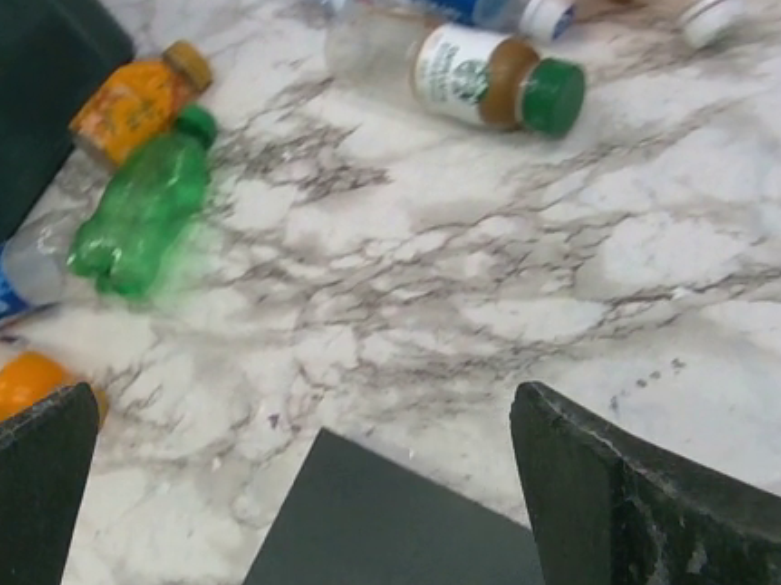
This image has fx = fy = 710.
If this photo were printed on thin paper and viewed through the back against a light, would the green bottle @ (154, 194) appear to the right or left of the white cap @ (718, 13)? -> right
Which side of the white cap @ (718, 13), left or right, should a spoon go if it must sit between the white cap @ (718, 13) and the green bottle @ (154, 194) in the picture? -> left
